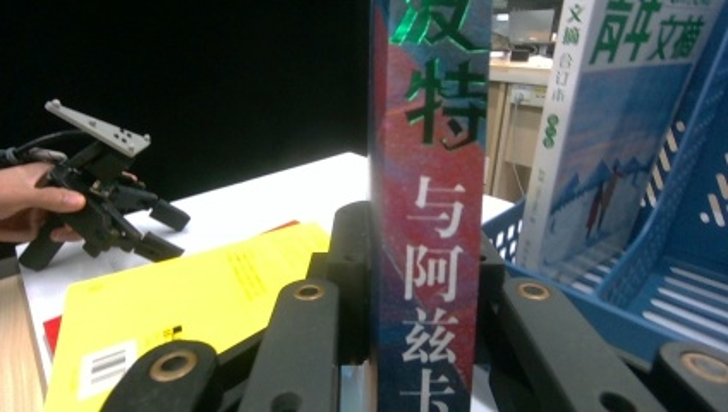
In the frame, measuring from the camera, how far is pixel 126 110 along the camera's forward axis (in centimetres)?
107.2

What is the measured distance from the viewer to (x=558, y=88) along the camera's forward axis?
0.744 ft

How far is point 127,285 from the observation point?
29.9cm

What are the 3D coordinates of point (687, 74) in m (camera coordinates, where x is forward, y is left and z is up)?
(0.323, -0.283, 0.115)

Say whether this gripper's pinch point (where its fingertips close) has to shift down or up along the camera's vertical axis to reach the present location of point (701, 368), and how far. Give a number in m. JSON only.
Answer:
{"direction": "down", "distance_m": 0.017}

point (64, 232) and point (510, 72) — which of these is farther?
point (510, 72)

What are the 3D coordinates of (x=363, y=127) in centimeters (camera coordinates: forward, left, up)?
(160.8, 0.1, 33.8)

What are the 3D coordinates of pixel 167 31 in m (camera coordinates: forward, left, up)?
(1.089, 0.576, 0.514)

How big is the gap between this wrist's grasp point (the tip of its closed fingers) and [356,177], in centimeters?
49.5

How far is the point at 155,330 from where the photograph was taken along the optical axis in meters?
0.256

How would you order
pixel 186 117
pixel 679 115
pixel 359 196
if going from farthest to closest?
pixel 186 117
pixel 359 196
pixel 679 115

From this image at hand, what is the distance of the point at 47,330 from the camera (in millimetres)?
279

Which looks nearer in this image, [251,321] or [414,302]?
[414,302]

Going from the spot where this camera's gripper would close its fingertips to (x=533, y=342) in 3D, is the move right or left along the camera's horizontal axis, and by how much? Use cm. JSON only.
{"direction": "right", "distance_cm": 1.8}

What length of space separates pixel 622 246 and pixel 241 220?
43.2cm

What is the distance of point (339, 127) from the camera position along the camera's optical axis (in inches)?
63.72

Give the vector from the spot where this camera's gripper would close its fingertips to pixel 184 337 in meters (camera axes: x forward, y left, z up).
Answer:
(0.138, 0.129, -0.082)

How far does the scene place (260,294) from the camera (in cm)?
28.9

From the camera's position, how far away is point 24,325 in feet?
1.080

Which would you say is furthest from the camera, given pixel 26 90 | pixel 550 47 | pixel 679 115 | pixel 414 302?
pixel 550 47

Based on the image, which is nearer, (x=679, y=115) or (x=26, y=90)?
(x=679, y=115)

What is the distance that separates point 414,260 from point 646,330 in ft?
0.569

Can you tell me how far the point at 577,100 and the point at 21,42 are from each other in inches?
47.28

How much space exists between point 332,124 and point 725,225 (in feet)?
4.557

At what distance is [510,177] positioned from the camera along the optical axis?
5.847 ft

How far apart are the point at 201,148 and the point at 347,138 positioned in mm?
637

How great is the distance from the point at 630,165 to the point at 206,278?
1.238 feet
